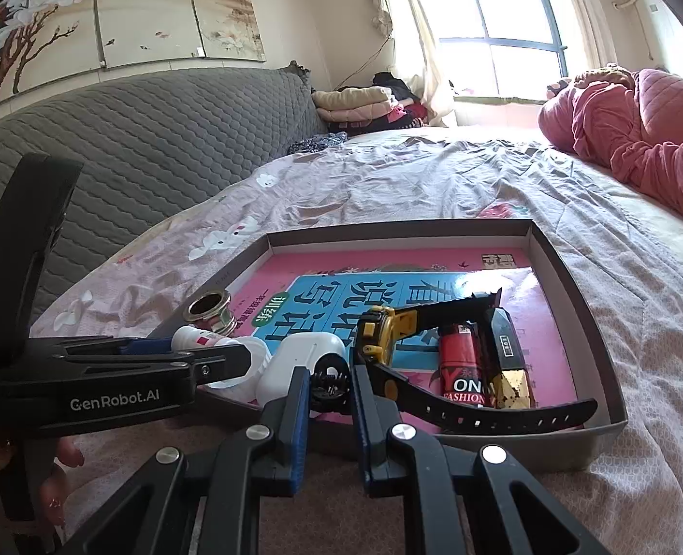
[request] What's the camera's distance to the red lighter @ (463, 367)?
A. 7.6 centimetres
B. 14.4 centimetres
[reply] B. 14.4 centimetres
[request] What's the camera's distance to the point at (103, 373)?
A. 3.4 centimetres
B. 7.1 centimetres
[reply] B. 7.1 centimetres
[request] What's the camera's distance to the point at (382, 516)?
A. 2.3 centimetres
B. 9.9 centimetres
C. 4.8 centimetres
[reply] B. 9.9 centimetres
[request] What's the camera's distance to the point at (507, 83)?
A. 238.7 centimetres
B. 448.0 centimetres
C. 127.2 centimetres
[reply] A. 238.7 centimetres
[request] What's the camera's distance to the point at (373, 435)?
A. 2.0 centimetres
B. 7.4 centimetres
C. 3.1 centimetres
D. 4.8 centimetres
[reply] B. 7.4 centimetres
[request] What's the camera's distance to the point at (327, 56)?
A. 228.3 centimetres
B. 129.0 centimetres
[reply] A. 228.3 centimetres
